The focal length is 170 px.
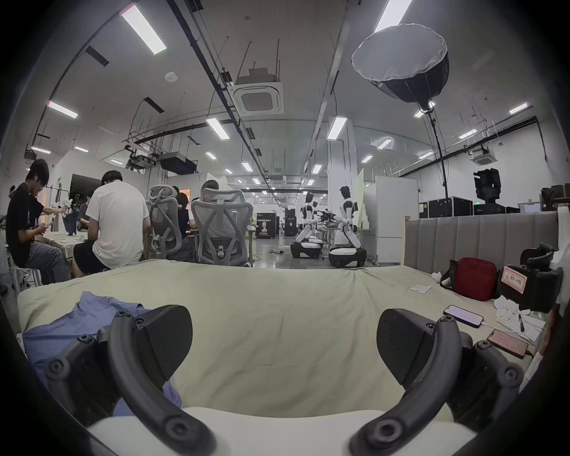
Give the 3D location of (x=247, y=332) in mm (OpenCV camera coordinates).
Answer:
(-102, 275, 384)

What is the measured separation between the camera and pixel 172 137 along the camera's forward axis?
5.432 meters

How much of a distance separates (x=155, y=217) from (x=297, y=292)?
157.4cm

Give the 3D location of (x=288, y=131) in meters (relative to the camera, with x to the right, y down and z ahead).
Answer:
(0.096, -3.895, 6.117)

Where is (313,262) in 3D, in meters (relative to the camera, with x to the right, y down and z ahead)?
(0.587, 0.712, 3.444)

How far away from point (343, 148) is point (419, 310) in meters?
6.406

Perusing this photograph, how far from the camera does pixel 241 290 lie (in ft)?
2.231

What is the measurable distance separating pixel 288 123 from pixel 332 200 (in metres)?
3.407

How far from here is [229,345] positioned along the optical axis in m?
0.323

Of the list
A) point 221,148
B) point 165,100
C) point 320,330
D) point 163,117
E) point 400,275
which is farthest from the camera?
point 221,148

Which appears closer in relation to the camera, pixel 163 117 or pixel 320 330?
pixel 320 330

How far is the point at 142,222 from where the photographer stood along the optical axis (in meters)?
1.032

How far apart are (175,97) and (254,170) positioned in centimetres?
480.1

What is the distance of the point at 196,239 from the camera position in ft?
5.046

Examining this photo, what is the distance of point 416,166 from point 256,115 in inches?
282.73

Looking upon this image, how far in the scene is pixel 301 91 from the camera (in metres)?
3.850

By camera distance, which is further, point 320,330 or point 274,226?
point 274,226

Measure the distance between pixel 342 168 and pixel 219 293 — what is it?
6.086 m

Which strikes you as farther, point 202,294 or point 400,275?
point 400,275

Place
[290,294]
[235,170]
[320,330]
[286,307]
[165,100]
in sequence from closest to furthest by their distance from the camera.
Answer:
1. [320,330]
2. [286,307]
3. [290,294]
4. [165,100]
5. [235,170]

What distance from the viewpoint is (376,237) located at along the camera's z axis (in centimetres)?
299.3

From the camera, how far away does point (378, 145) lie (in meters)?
5.800

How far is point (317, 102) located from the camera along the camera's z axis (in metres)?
4.302
